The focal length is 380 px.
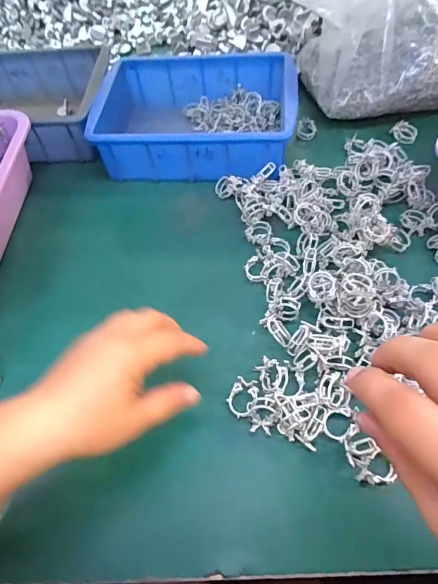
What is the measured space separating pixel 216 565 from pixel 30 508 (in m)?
0.155

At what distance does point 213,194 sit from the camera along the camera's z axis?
0.473m

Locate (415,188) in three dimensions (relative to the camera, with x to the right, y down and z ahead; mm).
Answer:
(215, -113, 418)

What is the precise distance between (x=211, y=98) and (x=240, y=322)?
0.348 metres

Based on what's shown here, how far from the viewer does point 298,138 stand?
51.4cm

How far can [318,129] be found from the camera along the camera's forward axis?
1.674 feet

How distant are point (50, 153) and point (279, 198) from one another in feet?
1.027

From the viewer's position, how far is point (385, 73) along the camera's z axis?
46.6 cm

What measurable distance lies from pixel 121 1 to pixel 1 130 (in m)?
0.419

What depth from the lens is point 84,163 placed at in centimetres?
52.6

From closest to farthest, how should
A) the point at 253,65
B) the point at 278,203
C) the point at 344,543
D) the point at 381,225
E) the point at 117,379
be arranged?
1. the point at 117,379
2. the point at 344,543
3. the point at 381,225
4. the point at 278,203
5. the point at 253,65

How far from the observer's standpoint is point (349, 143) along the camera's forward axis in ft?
1.595

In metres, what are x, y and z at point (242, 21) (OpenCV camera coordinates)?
(0.037, -0.420, 0.594)

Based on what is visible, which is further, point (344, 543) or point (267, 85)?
point (267, 85)

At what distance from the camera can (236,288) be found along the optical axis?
0.398 meters

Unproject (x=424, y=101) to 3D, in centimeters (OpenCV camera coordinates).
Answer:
(25.9, -24.0, 48.2)

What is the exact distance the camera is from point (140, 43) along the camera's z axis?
653mm

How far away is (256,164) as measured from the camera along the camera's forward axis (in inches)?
17.72

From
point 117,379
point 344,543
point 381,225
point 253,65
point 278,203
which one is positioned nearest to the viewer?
point 117,379

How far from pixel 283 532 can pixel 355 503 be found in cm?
5.8

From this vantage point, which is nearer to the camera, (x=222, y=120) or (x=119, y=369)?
(x=119, y=369)

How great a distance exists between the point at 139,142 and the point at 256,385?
1.005 feet

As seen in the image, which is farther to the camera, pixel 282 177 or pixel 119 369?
pixel 282 177
